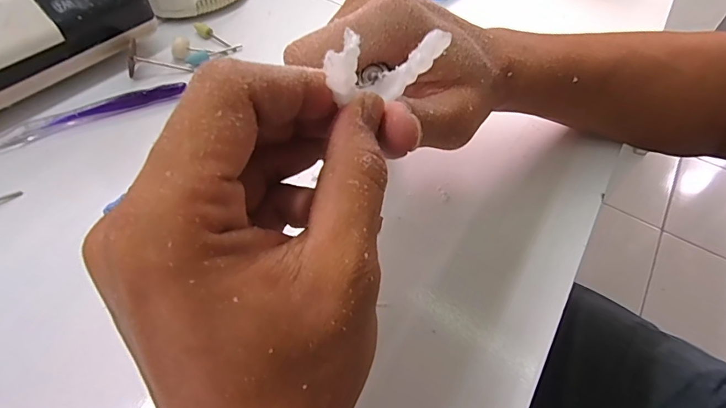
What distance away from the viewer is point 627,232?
1326 millimetres

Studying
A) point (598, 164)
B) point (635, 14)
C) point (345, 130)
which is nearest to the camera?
point (345, 130)

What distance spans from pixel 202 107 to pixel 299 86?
3.3cm

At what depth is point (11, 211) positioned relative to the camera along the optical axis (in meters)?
0.70

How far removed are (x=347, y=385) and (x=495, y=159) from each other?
0.23 meters

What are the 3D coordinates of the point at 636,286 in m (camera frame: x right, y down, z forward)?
(0.861, 0.262, 1.328)

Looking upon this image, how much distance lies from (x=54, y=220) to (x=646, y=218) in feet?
4.98

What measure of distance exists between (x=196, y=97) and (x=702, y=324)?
153.1 centimetres

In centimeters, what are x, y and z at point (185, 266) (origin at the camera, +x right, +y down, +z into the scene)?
(-4.3, 1.5, 10.2)

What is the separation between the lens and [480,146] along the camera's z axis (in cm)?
31.5

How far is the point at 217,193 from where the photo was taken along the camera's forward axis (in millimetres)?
110

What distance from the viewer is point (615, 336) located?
0.47m

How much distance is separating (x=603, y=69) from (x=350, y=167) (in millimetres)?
208

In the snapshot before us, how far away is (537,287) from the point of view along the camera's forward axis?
0.822ft

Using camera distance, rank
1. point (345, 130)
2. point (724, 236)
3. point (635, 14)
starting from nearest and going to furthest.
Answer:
1. point (345, 130)
2. point (635, 14)
3. point (724, 236)

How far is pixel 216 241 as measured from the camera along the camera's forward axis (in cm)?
10.8

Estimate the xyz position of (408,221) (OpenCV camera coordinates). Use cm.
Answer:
(2.9, 1.1, 27.0)

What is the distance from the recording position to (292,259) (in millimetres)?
123

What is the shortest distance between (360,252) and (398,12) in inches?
4.43

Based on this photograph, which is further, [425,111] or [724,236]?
[724,236]

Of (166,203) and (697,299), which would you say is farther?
(697,299)

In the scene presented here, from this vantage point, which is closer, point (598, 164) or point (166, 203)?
point (166, 203)

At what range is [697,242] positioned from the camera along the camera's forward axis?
4.111 ft
